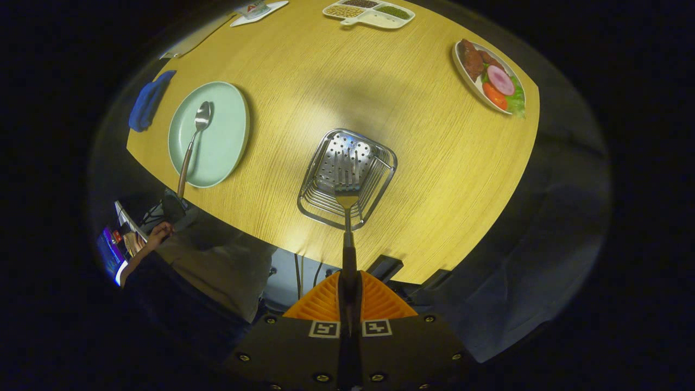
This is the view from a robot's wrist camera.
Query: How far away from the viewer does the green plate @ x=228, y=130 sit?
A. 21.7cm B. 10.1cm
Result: A
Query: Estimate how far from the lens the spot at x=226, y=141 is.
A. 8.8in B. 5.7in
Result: A
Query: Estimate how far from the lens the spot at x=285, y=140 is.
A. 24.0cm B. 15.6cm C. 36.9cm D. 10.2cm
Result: A
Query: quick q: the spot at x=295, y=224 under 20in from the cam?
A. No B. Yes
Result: B
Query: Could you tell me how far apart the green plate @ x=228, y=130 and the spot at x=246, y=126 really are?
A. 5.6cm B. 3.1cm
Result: A
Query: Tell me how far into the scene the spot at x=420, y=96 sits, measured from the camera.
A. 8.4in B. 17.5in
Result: A
